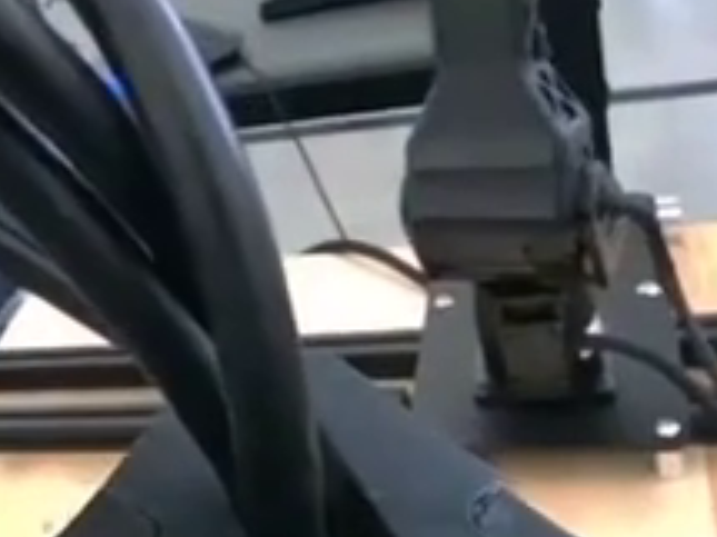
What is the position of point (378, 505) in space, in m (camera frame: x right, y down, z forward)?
(0.001, 0.016, 0.077)

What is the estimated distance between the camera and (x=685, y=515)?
1.643 ft

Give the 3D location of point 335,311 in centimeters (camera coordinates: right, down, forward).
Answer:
(-1.8, 2.6, 67.3)

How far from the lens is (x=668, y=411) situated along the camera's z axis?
529mm

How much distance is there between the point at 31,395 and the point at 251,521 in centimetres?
60.9

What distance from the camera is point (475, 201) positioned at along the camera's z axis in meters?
0.462

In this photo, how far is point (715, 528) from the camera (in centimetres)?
49.2

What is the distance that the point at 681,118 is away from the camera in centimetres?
252.1

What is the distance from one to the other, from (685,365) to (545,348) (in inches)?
2.99

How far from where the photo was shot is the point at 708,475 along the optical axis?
1.695 feet

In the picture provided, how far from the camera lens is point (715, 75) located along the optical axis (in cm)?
263.6

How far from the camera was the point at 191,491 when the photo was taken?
7.4cm

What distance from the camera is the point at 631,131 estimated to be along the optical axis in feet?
8.228

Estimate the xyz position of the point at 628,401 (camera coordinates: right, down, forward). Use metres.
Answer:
(0.121, 0.061, 0.535)

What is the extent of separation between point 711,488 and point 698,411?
0.136ft
